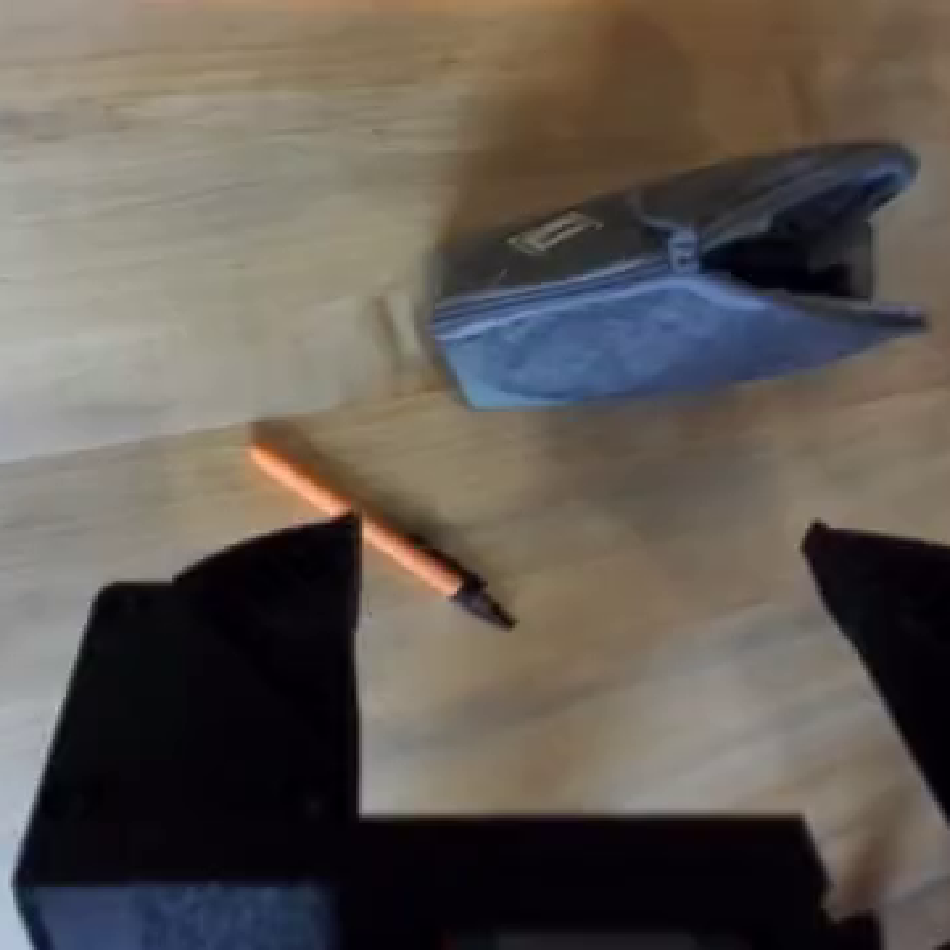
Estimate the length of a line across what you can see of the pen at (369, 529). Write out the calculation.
Physical span: about 14.5 cm
Opposite edges: (248, 453), (512, 618)
Span in pixels = sqrt((512 - 248)^2 + (618 - 453)^2) = 311 px
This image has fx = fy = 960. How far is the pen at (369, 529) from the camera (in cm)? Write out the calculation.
Depth = focal length * physical span / span in pixels = 960 * 14.5 / 311 = 44.8 cm
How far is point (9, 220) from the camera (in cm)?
37.3
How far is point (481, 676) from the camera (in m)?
0.45
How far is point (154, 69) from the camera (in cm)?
39.5
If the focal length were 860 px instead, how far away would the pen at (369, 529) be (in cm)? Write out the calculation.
Depth = focal length * physical span / span in pixels = 860 * 14.5 / 311 = 40.1 cm
